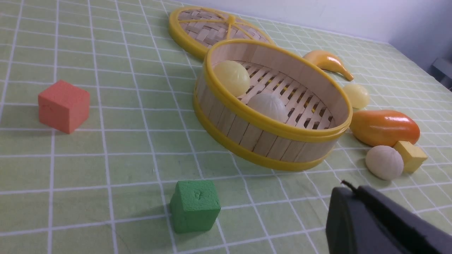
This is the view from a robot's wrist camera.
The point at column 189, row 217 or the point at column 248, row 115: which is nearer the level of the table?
the point at column 189, row 217
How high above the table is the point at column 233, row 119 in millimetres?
44 mm
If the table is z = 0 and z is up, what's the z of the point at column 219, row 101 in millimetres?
50 mm
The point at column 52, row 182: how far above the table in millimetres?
0 mm
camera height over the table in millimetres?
251 mm
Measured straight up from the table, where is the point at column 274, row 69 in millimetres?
28 mm
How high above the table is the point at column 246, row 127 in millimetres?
43 mm
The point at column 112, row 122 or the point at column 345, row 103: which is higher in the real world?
the point at column 345, row 103
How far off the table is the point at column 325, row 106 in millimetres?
30 mm
